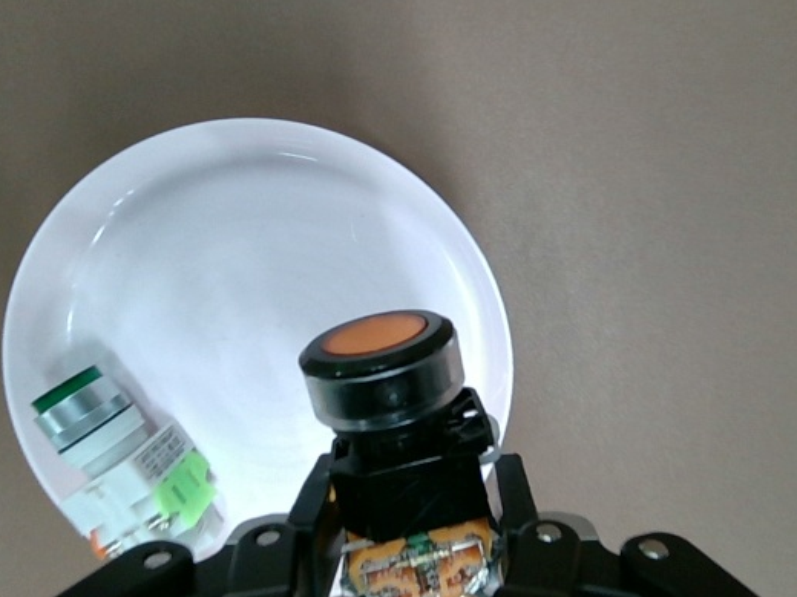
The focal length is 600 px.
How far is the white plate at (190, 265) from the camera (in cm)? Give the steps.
Real span ≈ 17.4 cm
Edges: (8, 404), (464, 229)
Span in pixels = √((464 − 8)² + (404 − 229)²) = 488 px
Distance from the camera = focal length × real span / span in pixels = 600 × 17.4 / 488 = 21.4 cm
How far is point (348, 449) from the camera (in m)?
0.13
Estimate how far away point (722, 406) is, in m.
0.24
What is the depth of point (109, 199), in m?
0.21
